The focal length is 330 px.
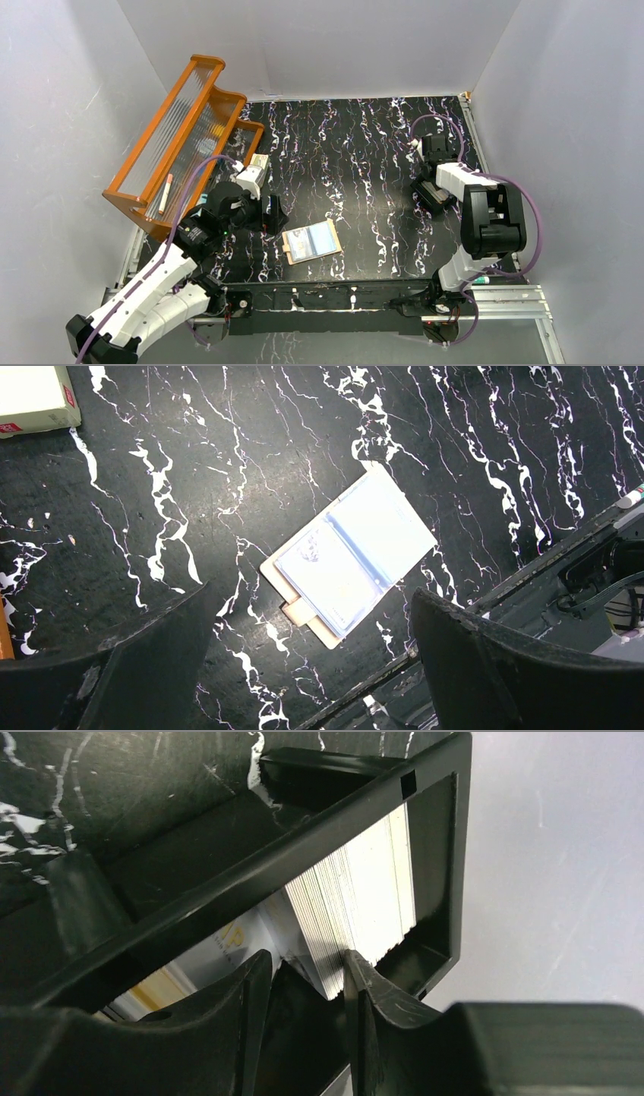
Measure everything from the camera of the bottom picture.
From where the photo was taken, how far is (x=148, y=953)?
2.74 inches

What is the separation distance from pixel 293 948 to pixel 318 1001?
0.045 meters

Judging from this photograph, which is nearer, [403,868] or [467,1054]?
[467,1054]

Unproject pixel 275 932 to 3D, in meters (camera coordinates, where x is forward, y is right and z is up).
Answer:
(0.153, -0.022, -0.007)

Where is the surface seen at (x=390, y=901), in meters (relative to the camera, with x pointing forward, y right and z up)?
(0.156, 0.032, 0.008)

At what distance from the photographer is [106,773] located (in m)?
0.114

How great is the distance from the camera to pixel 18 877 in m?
0.109

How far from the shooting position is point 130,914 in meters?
0.096

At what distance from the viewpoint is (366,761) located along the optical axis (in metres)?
0.116

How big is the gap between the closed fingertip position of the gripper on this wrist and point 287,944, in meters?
0.011

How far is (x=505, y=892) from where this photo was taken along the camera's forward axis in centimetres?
24.8

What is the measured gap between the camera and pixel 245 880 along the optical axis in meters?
0.077

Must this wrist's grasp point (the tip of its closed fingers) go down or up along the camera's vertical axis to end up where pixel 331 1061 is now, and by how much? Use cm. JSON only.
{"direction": "down", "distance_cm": 5.2}

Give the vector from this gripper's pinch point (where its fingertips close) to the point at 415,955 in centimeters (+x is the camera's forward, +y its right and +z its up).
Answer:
(3.1, 5.9, -0.3)

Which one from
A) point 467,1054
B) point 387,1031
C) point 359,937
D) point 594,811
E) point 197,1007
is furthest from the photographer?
point 594,811

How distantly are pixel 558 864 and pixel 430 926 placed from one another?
118mm

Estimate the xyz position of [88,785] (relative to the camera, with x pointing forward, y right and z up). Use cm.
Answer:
(11.2, -8.0, 4.5)

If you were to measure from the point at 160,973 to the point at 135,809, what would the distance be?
6.3 centimetres

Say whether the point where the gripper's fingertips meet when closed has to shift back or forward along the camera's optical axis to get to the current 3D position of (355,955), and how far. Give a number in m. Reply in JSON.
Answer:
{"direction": "back", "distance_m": 0.020}

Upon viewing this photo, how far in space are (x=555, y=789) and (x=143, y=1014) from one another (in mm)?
272

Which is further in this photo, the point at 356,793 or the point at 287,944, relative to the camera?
the point at 287,944

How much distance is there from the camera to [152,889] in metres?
0.103

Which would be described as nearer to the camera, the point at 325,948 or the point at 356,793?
the point at 356,793

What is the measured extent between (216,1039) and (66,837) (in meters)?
0.096

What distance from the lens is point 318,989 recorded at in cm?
16.1

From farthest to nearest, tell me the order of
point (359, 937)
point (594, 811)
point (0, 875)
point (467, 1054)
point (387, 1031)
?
point (594, 811) → point (359, 937) → point (0, 875) → point (387, 1031) → point (467, 1054)

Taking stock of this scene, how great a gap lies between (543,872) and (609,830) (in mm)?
41
